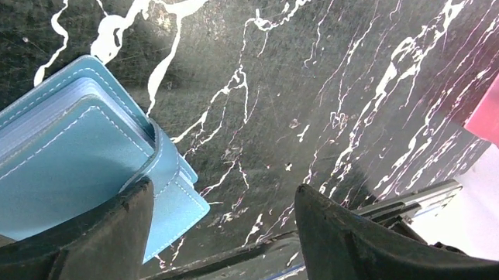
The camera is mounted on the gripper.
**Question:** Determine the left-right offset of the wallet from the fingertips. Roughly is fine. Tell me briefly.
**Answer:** Laterally, the wallet lies away from the gripper tips by 0.05 m left.

